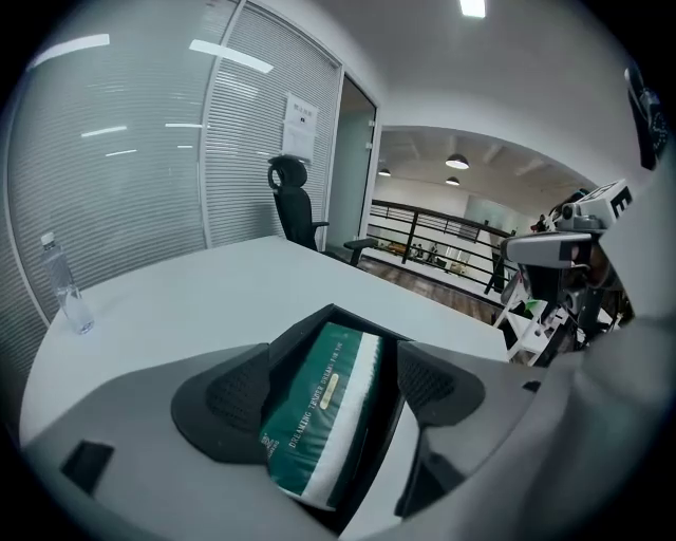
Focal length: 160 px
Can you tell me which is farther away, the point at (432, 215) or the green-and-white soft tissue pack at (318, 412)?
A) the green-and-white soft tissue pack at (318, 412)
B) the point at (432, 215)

B)

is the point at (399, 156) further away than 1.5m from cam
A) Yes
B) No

A)

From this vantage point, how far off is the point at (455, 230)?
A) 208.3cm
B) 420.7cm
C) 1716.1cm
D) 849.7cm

A)

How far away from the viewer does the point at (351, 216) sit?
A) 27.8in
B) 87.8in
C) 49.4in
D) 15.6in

B)

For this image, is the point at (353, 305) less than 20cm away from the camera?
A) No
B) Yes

A)

